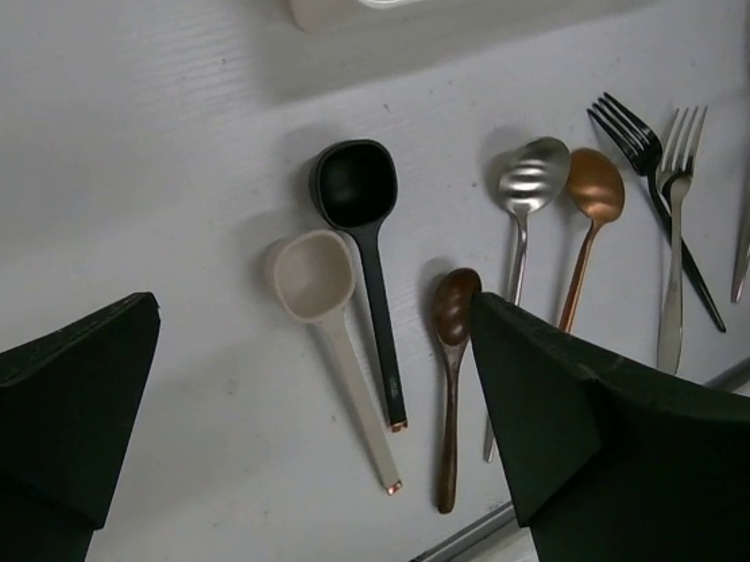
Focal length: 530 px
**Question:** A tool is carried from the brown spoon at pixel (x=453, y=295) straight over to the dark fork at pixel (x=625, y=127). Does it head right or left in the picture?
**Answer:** Right.

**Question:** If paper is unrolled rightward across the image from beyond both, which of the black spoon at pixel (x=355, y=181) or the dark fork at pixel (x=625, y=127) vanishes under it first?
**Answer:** The black spoon.

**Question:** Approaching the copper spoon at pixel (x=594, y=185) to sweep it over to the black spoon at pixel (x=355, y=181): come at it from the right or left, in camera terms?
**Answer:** Right.

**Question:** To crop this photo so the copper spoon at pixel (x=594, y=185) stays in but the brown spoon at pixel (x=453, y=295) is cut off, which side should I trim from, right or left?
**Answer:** Left.

